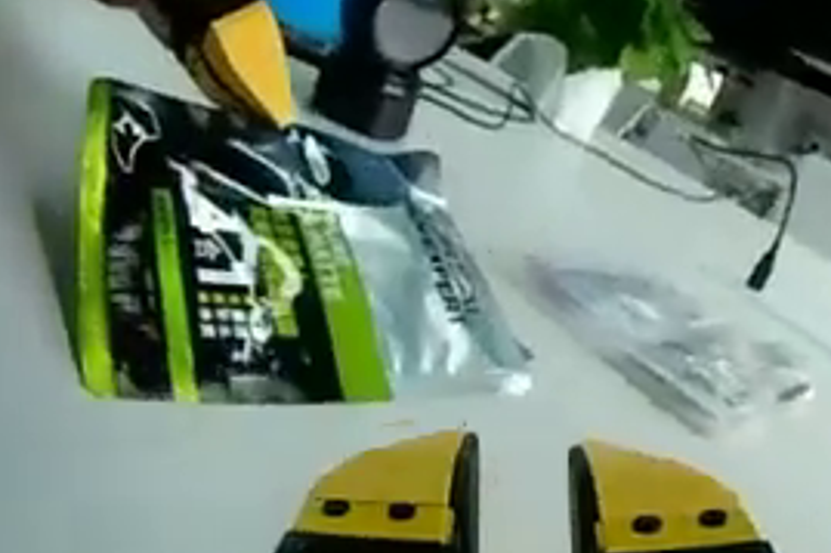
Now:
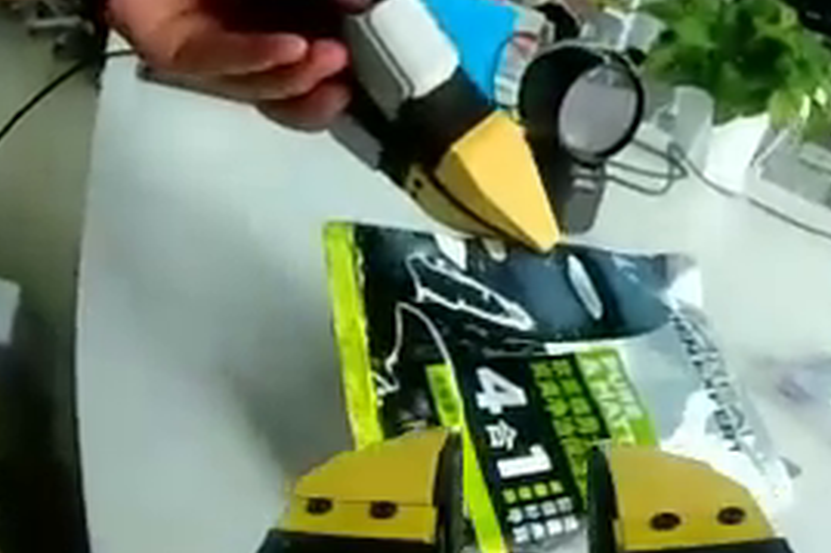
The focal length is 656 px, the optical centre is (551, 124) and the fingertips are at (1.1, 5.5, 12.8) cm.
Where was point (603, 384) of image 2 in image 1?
[318, 234]
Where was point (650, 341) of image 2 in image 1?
[377, 213]
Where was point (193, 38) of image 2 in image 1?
out of view
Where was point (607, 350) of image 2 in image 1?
[327, 210]
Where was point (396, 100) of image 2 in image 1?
out of view
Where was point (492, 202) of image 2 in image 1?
[238, 74]
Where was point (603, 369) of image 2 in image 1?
[321, 223]
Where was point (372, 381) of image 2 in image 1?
[102, 193]
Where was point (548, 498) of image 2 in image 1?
[240, 307]
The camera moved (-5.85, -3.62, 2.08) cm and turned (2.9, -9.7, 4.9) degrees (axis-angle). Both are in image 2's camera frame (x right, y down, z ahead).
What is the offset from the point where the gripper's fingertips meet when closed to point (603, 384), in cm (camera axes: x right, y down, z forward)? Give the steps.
Same point in image 1: (318, 234)
Lens distortion: too large to triangulate
Depth by eye: about 19.4 cm
Right of the camera: about 1.6 cm
Down from the camera: about 8.2 cm
Offset = (right, down, depth) - fingertips = (1.6, 8.2, 19.4) - (1.1, 5.5, 12.8) = (0.5, 2.7, 6.6) cm
Between the fingers? no
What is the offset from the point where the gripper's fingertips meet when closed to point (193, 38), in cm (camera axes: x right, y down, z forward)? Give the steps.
Same point in image 1: out of view, so can't triangulate
Depth by eye: about 21.4 cm
Right of the camera: about -13.2 cm
Down from the camera: about -3.2 cm
Offset = (right, down, depth) - fingertips = (-13.2, -3.2, 21.4) - (1.1, 5.5, 12.8) = (-14.3, -8.7, 8.6) cm
Between the fingers? no
